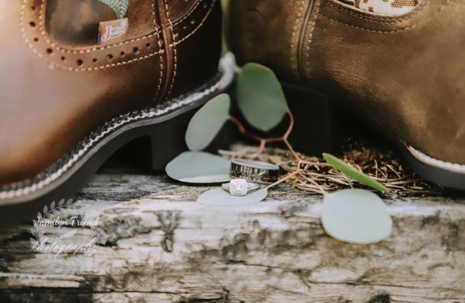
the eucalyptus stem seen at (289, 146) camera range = 285 mm
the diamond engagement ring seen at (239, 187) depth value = 252 mm
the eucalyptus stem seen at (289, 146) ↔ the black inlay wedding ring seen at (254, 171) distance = 32 mm
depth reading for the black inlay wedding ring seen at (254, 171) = 260 mm
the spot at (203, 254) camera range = 244 mm
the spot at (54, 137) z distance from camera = 238 mm
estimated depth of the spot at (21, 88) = 232 mm
